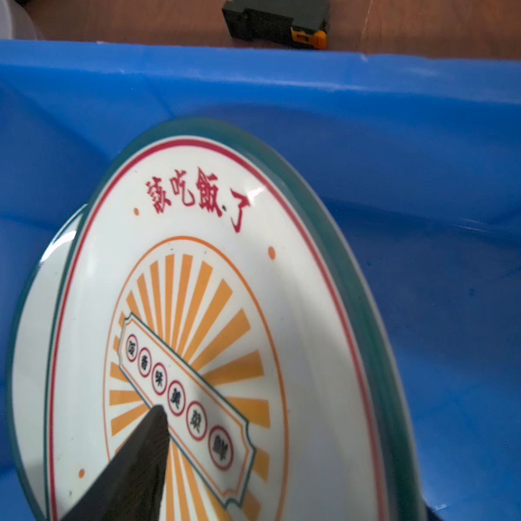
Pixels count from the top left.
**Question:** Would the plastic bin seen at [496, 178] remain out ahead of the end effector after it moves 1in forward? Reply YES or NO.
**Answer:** YES.

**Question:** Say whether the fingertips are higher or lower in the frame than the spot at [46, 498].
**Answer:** Higher.

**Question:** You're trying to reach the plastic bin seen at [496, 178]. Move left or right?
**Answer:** Right.

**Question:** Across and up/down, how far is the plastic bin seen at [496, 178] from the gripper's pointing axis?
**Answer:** Right by 3.6in and up by 2.5in.

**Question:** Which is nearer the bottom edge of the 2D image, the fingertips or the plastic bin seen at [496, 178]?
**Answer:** The fingertips.

